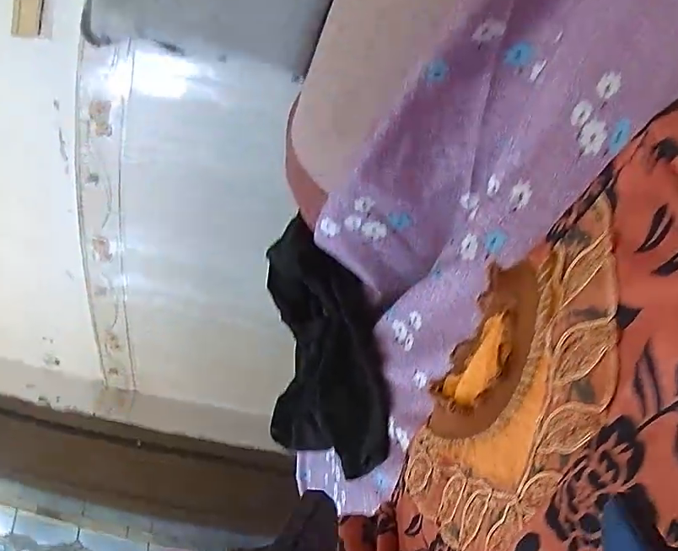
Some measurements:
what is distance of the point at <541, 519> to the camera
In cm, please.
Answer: 23.1 cm.
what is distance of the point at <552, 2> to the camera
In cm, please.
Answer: 33.9 cm.
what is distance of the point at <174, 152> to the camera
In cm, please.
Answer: 85.2 cm.
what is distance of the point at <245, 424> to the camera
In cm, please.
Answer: 136.2 cm.
